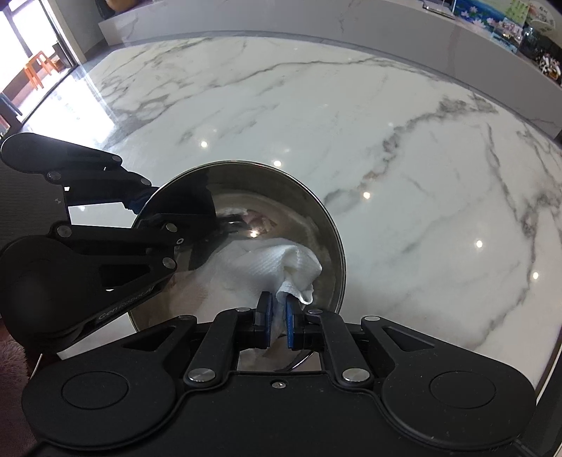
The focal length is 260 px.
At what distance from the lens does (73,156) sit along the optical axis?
0.379ft

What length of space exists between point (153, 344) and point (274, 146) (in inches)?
9.52

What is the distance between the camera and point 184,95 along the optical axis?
1.094 ft

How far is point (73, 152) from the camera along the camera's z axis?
0.384ft

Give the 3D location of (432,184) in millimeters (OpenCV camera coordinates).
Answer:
(160, -55, 238)

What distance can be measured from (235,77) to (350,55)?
0.19m

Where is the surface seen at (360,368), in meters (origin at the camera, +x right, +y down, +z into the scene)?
(0.021, 0.033, 0.058)

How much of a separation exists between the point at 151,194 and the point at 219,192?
0.04m

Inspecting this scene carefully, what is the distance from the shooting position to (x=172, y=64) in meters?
0.39

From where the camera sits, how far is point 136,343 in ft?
0.22

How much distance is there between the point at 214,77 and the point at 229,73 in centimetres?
2.4

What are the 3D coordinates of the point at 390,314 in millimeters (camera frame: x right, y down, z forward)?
(90, 64, 194)

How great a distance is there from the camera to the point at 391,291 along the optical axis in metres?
0.20

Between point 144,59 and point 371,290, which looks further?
point 144,59

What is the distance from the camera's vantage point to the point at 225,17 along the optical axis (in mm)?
1157

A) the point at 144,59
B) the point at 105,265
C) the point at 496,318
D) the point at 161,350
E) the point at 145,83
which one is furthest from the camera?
the point at 144,59

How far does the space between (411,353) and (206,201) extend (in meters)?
0.14

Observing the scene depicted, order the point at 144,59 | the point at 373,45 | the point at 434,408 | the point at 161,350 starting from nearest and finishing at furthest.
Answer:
the point at 434,408, the point at 161,350, the point at 144,59, the point at 373,45

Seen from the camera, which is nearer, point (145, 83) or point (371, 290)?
point (371, 290)

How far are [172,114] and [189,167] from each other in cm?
11.7

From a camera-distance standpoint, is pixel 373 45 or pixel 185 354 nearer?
pixel 185 354

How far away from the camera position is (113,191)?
0.14 metres

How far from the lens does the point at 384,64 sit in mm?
332
